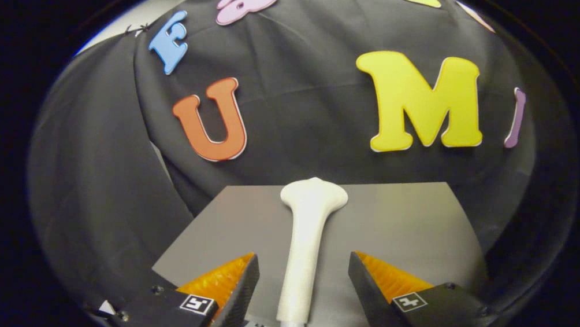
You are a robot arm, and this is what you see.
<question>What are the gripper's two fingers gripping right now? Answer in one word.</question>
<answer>Nothing</answer>
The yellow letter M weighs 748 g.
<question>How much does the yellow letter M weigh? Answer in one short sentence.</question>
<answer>The yellow letter M weighs 748 g.</answer>
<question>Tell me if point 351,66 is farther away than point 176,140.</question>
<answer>No</answer>
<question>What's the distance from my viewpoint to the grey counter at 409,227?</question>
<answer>~0.205 m</answer>
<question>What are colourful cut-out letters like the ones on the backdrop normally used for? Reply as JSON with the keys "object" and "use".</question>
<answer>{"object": "colourful cut-out letters", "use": "decoration or teaching the alphabet"}</answer>
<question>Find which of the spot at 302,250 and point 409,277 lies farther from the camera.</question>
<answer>The spot at 302,250</answer>
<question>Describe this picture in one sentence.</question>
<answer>Two black and orange gripper fingers are spread apart on either side of a long white object with a wide end, with a grey surface and a black fabric backdrop with colourful letters behind it.</answer>
